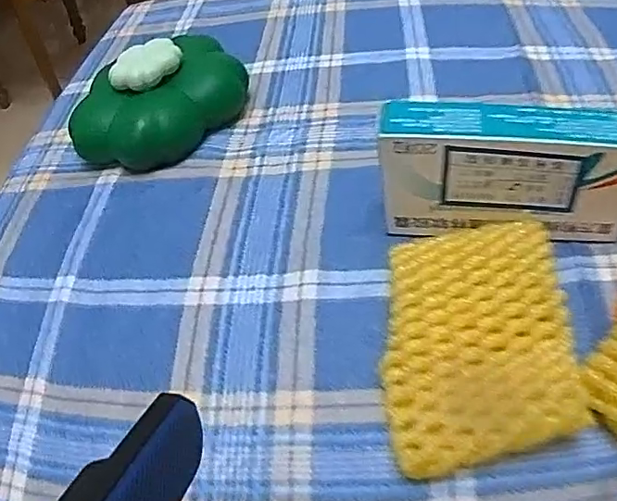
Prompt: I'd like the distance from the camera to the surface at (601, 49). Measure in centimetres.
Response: 27.6 centimeters.

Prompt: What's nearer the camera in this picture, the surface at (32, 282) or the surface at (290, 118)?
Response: The surface at (32, 282).

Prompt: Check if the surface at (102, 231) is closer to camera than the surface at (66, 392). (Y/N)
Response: N.

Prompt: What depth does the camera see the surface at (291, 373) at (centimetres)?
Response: 18.5 centimeters.

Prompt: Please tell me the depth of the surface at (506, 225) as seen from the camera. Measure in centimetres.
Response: 18.3 centimeters.

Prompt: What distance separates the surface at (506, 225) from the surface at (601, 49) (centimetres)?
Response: 17.1 centimeters.

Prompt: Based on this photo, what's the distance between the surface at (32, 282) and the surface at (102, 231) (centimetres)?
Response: 4.0 centimeters.

